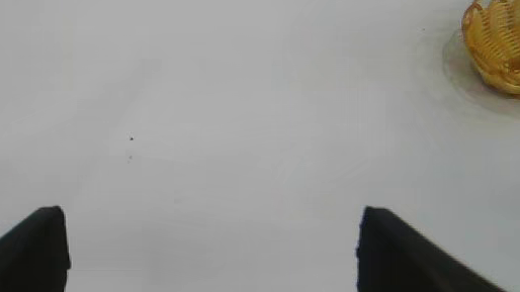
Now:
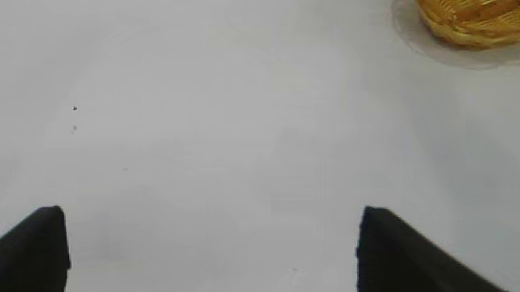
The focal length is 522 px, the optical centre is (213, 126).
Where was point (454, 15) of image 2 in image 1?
[506, 63]
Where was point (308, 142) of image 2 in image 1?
[352, 183]
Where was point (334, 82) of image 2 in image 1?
[381, 124]
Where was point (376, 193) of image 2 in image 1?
hidden
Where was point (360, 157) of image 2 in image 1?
[404, 200]
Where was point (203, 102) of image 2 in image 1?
[252, 136]
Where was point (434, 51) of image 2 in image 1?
[484, 97]
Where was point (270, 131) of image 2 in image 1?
[315, 169]
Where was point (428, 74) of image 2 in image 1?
[476, 121]
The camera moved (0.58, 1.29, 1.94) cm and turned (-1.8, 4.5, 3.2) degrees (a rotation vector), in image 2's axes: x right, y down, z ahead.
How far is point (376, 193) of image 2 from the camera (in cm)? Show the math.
Match in image 1: hidden, so can't triangulate
Depth ≈ 35.8 cm
